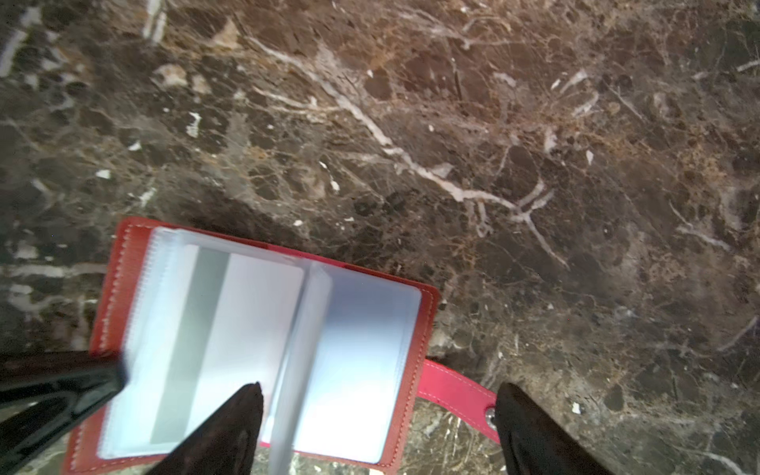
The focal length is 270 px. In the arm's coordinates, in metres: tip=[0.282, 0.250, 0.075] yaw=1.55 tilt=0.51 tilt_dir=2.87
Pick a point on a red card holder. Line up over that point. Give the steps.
Red card holder: pixel (83, 460)
Spot straight below the gripper: (364, 344)
Offset right in the picture ≈ -0.121 m
Offset up in the picture ≈ -0.035 m
Picture right, in the arm's axes = (cos(yaw), sin(yaw)) = (cos(1.55), sin(1.55)) = (0.021, 1.000)
Picture up, in the arm's axes = (-sin(yaw), cos(yaw)) = (-1.000, 0.021)
Move = offset right × picture right + offset up × picture up = -0.121 × (0.021, 1.000) + (-0.035) × (-1.000, 0.021) = (0.032, -0.122) m
New position = tip + move = (0.282, 0.250) + (0.032, -0.122) = (0.314, 0.128) m
Distance to move = √(0.032² + (-0.122)²) = 0.126 m
Lined up to begin with (within 0.02 m)? 0.126 ≥ 0.02, so no
